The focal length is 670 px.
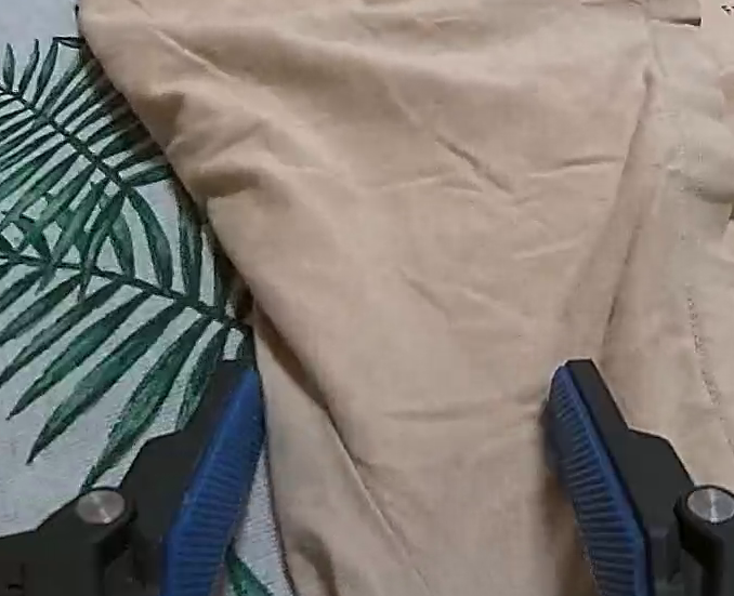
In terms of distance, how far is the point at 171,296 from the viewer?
14.5cm

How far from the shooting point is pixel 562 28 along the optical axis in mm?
183

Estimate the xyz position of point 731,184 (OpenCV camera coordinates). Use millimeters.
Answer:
(89, -26, 144)

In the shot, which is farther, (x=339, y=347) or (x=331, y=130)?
(x=331, y=130)

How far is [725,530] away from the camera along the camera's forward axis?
6.7cm

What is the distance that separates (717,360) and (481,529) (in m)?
0.058

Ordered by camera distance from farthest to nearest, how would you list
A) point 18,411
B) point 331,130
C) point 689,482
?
1. point 331,130
2. point 18,411
3. point 689,482

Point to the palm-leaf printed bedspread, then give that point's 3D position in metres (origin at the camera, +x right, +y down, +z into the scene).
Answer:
[26, 200], at (-0.091, -0.023, 0.160)

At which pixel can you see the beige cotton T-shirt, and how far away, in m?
(472, 135), 0.156 m

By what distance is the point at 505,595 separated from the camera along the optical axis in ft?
0.339

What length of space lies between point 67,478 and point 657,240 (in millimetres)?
134

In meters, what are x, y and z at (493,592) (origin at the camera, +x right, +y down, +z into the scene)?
(0.020, 0.051, 0.104)

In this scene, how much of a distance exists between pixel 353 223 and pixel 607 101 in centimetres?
8.1

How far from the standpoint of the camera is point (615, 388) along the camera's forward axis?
0.122 metres

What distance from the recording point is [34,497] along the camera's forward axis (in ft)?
0.392

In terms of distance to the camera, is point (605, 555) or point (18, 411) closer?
point (605, 555)

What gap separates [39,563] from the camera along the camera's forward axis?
7.0cm

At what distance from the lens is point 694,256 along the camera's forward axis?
0.135 m

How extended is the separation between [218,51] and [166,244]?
5.4cm
